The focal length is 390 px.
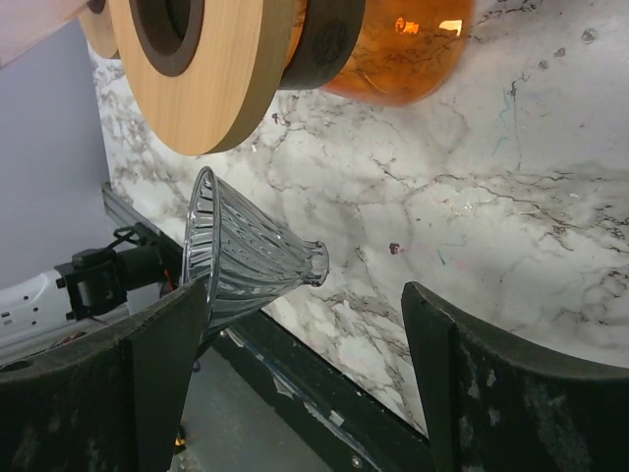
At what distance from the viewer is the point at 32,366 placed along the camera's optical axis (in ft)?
0.236

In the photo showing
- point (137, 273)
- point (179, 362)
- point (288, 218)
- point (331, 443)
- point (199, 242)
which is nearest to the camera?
point (179, 362)

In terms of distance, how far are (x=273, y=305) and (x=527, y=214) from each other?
27.4cm

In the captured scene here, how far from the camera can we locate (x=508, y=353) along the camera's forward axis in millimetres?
76

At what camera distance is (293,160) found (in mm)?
326

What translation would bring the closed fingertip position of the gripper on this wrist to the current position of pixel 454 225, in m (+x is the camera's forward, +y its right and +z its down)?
(0.082, 0.088, -0.027)

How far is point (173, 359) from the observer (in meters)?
0.114

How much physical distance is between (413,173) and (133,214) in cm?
58.9

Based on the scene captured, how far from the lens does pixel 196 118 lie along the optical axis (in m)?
0.140

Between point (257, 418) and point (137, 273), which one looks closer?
point (257, 418)

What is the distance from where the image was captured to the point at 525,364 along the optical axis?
6.7 cm

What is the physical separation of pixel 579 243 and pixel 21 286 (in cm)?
58.0

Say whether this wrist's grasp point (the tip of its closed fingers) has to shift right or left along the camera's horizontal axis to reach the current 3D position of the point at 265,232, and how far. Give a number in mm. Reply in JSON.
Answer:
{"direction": "left", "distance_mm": 24}

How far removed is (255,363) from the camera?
1.548 feet

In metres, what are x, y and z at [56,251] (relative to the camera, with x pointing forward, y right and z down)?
(0.773, -0.529, 0.025)

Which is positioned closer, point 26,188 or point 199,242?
point 199,242

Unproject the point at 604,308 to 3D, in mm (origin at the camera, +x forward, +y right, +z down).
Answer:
(183, 138, 33)

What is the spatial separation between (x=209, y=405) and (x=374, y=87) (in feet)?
1.954

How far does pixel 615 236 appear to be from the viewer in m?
0.173

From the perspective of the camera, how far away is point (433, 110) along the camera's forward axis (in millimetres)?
222

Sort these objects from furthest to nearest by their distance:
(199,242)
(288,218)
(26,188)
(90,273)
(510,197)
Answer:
(26,188), (90,273), (288,218), (199,242), (510,197)

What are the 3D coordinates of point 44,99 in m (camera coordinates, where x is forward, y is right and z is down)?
(0.670, -0.480, -0.245)

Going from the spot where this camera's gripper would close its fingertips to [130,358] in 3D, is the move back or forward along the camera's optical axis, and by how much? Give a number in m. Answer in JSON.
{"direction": "back", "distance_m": 0.060}

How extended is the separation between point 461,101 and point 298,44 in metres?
0.108

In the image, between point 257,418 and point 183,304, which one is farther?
point 257,418

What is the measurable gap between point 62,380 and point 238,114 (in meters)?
0.086

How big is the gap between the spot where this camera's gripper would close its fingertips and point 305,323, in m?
0.233
